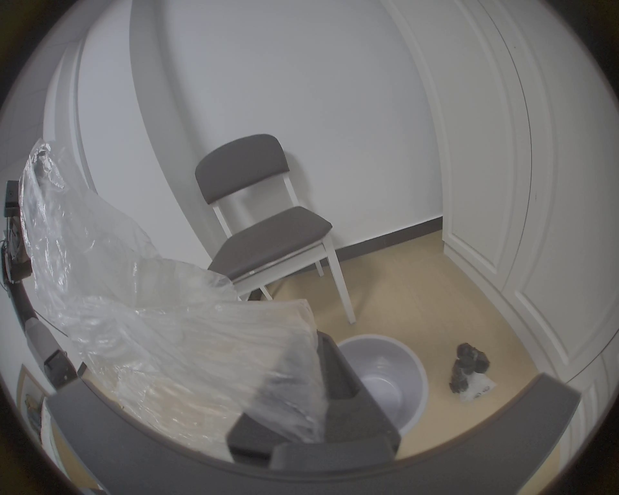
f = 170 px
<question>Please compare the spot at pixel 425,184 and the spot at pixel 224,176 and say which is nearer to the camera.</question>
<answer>The spot at pixel 224,176.</answer>
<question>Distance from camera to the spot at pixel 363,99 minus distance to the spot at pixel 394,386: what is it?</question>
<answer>22.9 centimeters.</answer>
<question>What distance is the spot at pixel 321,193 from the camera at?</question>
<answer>81.7 centimeters.</answer>
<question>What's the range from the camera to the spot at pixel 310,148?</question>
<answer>70.8 centimeters.</answer>
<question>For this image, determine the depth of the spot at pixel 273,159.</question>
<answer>62.7 centimeters.</answer>
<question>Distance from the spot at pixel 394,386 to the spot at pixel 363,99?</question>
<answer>110.0 centimeters.</answer>
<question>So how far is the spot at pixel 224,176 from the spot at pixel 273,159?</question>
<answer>21.5 centimeters.</answer>
